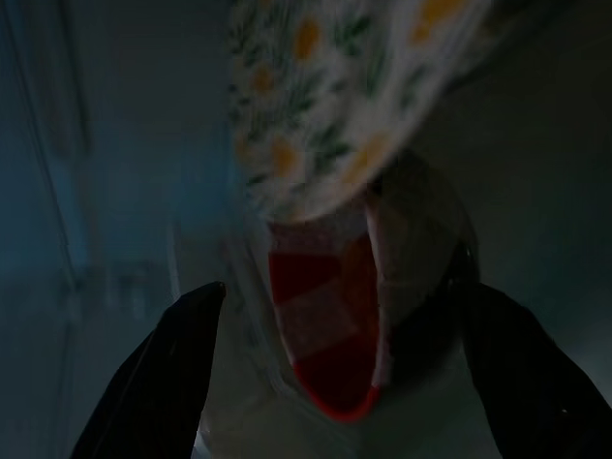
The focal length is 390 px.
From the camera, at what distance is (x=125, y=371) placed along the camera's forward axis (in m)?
0.075

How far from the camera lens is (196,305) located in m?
0.092

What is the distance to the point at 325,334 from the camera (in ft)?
0.588

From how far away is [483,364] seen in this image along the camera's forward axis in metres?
0.087
